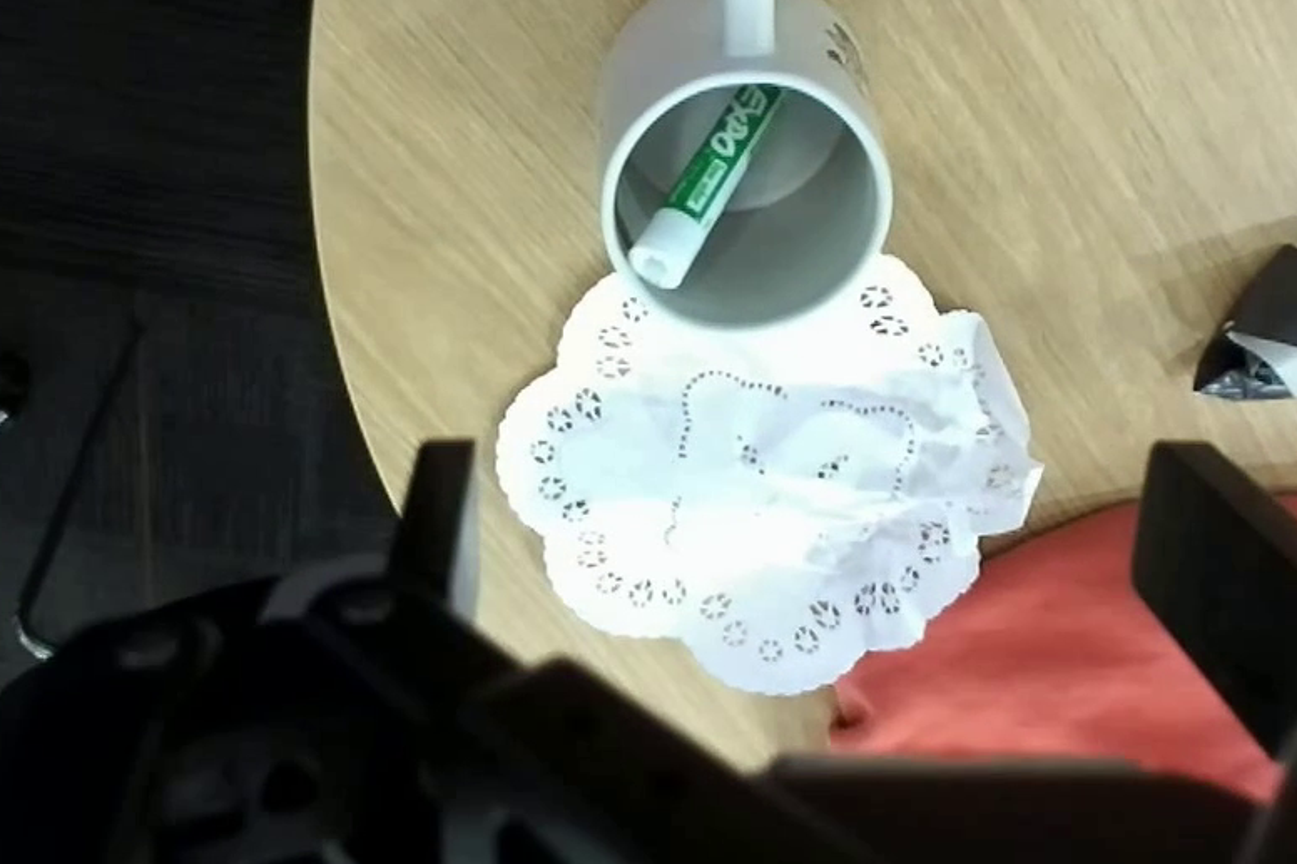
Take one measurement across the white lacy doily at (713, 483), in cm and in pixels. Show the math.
Actual size ~ 22.1 cm
Edge pixels: (508, 498), (1032, 460)
Size in the image = sqrt((1032 - 508)**2 + (498 - 460)**2) = 525 px
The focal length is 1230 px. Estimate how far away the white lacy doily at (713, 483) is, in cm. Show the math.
Distance from the camera = focal length * actual size / size in the image = 1230 * 22.1 / 525 = 51.8 cm
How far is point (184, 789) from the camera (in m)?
0.096
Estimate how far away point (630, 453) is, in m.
0.526
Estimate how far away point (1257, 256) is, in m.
0.465
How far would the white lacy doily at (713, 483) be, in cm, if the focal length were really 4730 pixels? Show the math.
Distance from the camera = focal length * actual size / size in the image = 4730 * 22.1 / 525 = 199.1 cm
